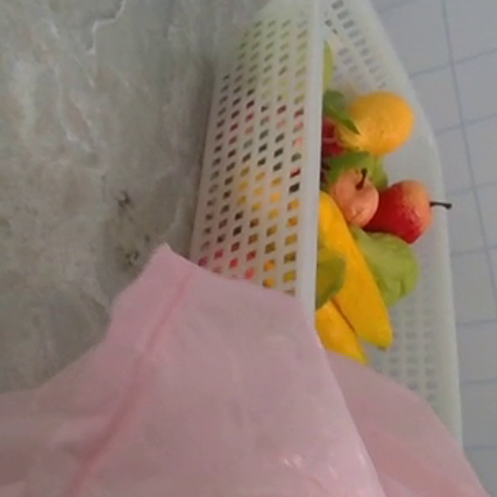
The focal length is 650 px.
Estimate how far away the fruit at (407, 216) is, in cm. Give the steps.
Actual span ≈ 4.7 cm
Edges: (399, 237), (421, 184)
Apparent span = sqrt((421 - 399)^2 + (237 - 184)^2) = 57 px
Distance = focal length * actual span / apparent span = 650 * 4.7 / 57 = 53.6 cm
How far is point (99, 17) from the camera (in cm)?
37.2
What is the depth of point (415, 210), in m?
0.520
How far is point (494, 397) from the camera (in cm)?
69.0
